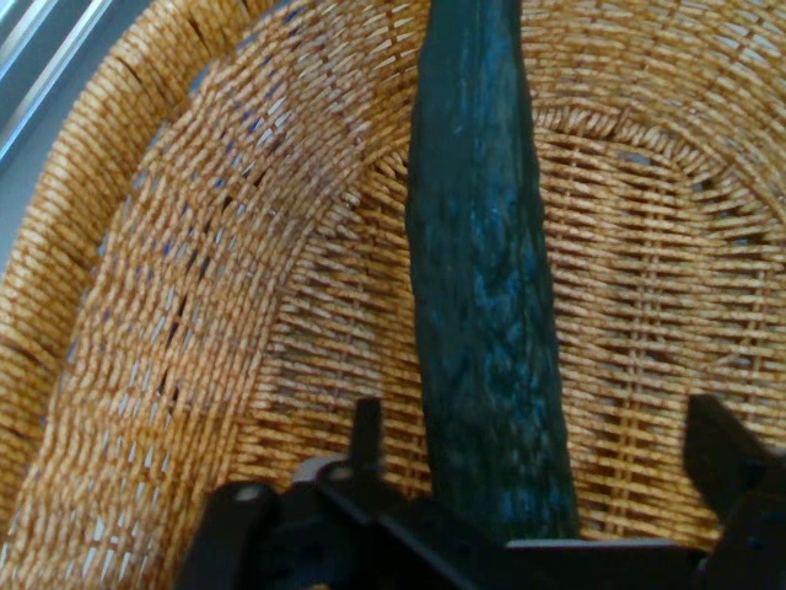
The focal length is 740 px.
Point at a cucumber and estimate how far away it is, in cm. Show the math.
Location: (485, 309)
Edges: (411, 278), (548, 264)
Apparent size = sqrt((548 - 411)**2 + (278 - 264)**2) = 138 px
True size ~ 3.3 cm
Distance from the camera = focal length * true size / apparent size = 740 * 3.3 / 138 = 17.7 cm
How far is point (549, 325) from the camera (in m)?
0.178
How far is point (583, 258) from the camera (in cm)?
23.6
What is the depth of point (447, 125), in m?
0.176
